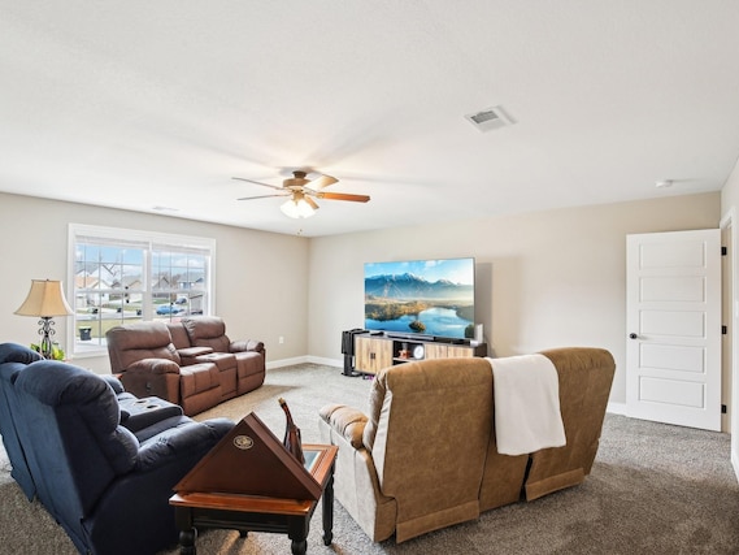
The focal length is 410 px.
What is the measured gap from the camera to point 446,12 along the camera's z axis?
153 centimetres

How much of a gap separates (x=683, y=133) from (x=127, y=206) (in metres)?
5.59

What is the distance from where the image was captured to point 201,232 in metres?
6.17

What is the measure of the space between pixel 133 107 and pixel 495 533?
316 cm

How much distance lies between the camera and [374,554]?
81.9 inches

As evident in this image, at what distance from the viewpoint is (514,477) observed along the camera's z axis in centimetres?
248

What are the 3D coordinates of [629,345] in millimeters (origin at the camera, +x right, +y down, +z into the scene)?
(2871, 747, 4550)

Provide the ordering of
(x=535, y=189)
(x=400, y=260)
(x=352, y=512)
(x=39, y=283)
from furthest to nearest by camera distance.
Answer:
1. (x=400, y=260)
2. (x=535, y=189)
3. (x=39, y=283)
4. (x=352, y=512)

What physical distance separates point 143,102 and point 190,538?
2.17 metres

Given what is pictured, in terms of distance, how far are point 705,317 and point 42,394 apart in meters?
5.38

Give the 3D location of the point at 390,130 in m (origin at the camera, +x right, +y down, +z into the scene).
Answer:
(0.13, -0.95, 2.64)

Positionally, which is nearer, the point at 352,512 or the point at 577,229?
the point at 352,512

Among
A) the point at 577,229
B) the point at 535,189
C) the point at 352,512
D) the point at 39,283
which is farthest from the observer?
the point at 577,229

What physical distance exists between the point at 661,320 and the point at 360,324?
13.9ft

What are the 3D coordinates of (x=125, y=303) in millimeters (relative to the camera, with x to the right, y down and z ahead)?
(-3289, 350, 5445)

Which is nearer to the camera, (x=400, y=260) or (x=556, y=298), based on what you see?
(x=556, y=298)

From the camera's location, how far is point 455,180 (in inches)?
150

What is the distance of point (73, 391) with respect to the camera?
1731 millimetres

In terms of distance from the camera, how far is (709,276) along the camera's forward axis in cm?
414

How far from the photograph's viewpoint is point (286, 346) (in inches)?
289

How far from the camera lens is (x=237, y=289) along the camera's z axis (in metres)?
6.60

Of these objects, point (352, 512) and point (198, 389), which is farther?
point (198, 389)

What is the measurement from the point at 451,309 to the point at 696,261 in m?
2.71
